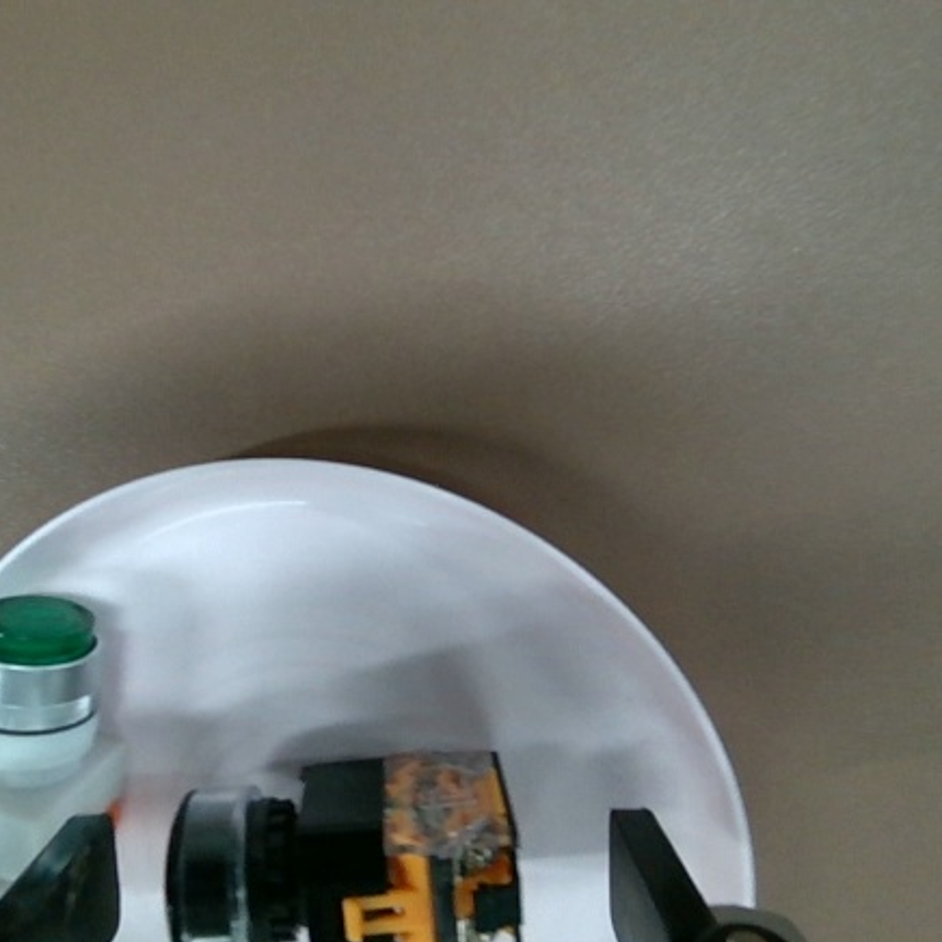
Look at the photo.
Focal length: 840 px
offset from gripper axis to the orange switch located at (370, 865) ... 0.2 centimeters to the right, 0.5 centimeters down
